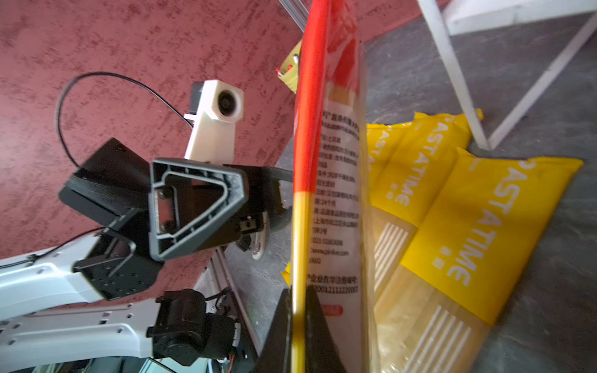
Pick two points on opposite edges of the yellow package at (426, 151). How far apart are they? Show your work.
True size: about 14.1 cm
Edge pixels: (390, 213), (449, 114)
Size in the image = sqrt((449 - 390)^2 + (213 - 114)^2) = 115 px
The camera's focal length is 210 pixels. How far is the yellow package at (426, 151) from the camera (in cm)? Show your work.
Depth = focal length * true size / size in the image = 210 * 14.1 / 115 = 25.7 cm
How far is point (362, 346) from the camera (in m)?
0.091
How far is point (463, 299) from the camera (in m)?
0.182
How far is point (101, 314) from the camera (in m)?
0.302
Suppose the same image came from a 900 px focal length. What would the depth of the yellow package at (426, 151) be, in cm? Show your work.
Depth = focal length * true size / size in the image = 900 * 14.1 / 115 = 110.3 cm
